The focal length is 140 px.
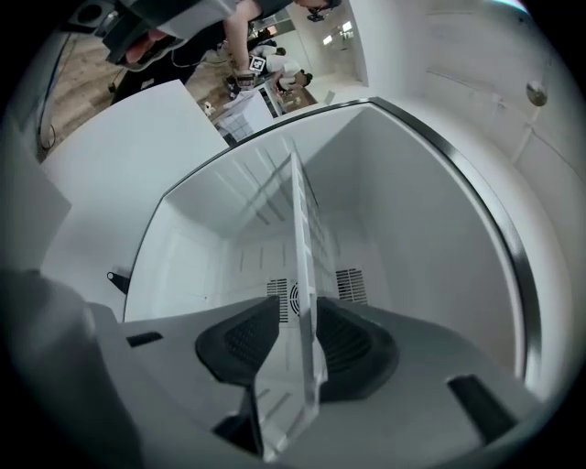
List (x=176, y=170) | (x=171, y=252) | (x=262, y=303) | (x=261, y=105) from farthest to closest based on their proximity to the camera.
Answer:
(x=261, y=105) → (x=176, y=170) → (x=171, y=252) → (x=262, y=303)

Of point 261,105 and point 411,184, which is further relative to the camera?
point 261,105

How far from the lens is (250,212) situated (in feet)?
0.960

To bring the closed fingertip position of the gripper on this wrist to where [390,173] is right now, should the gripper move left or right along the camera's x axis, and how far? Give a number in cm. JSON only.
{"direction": "right", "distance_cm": 11.5}

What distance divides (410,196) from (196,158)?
57.0 centimetres

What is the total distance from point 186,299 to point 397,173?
1.362ft

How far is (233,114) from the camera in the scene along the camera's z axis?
0.759 metres

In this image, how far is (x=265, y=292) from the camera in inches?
10.93

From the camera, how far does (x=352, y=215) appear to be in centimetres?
28.6

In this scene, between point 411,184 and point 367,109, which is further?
point 367,109

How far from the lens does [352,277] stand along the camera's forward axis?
233 millimetres

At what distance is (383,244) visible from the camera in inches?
7.98

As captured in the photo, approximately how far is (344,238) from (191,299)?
1.172 feet

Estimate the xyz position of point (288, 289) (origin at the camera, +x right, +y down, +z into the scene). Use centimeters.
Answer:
(-1.2, 11.6, 26.1)

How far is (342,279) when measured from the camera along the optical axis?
23.6 centimetres

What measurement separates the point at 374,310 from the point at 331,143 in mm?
193

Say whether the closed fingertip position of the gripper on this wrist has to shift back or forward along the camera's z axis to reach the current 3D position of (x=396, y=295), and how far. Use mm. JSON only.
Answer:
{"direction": "forward", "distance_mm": 63}

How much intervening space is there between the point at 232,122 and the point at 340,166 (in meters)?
1.013

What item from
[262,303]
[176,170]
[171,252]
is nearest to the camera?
[262,303]

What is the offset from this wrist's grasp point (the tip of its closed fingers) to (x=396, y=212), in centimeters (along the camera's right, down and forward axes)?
(12.8, -7.5, 3.6)

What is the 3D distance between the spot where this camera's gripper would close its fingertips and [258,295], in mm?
209

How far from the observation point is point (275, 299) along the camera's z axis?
0.315 feet

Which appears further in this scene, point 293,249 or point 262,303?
point 293,249

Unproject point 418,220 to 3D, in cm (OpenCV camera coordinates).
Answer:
(11.6, -1.0, 10.4)

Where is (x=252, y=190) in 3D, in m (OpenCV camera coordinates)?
(-0.077, -0.072, 0.239)

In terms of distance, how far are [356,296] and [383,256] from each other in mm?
83

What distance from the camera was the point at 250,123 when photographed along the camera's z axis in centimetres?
82.1
